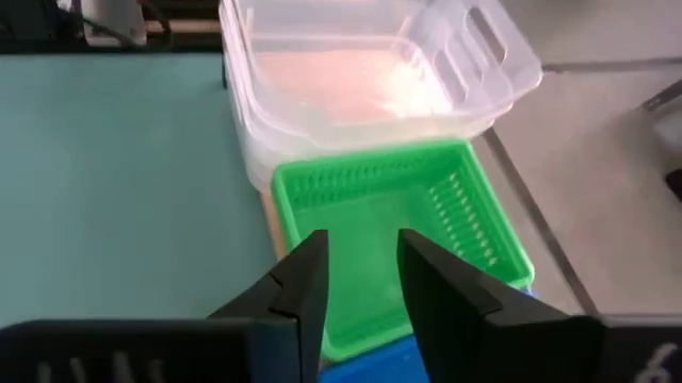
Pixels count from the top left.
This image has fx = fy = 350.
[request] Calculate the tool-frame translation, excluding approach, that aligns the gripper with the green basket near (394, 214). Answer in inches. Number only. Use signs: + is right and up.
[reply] [1.3, -2.7]
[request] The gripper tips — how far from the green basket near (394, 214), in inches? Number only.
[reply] 7.6
